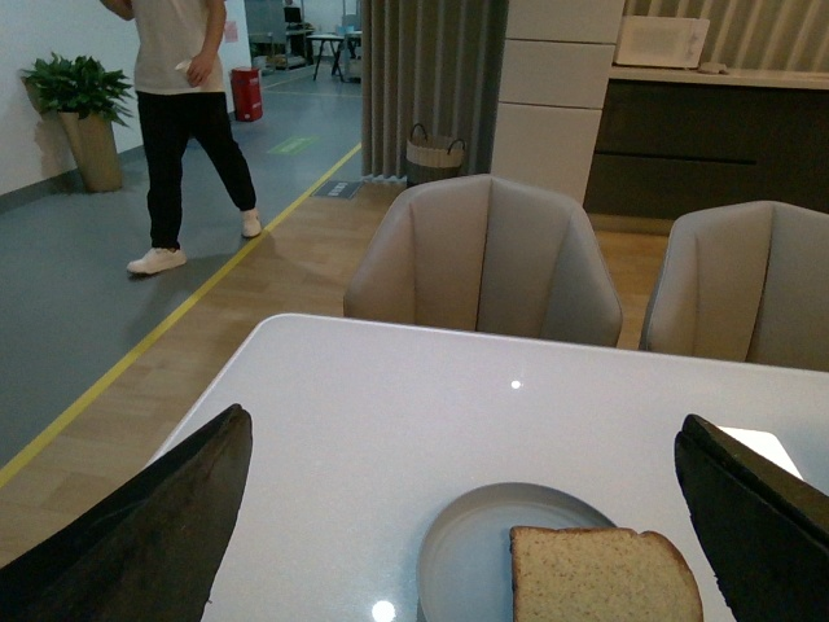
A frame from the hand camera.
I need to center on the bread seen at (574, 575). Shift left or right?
right
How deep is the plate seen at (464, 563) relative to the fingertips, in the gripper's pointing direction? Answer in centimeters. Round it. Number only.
21
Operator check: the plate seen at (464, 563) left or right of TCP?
right
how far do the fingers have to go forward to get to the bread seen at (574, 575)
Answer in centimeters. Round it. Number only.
18
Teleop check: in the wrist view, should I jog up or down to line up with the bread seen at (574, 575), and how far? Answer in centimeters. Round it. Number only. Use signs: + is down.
32
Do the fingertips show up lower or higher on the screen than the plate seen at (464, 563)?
higher
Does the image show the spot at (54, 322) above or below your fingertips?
above
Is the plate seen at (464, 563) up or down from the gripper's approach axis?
down
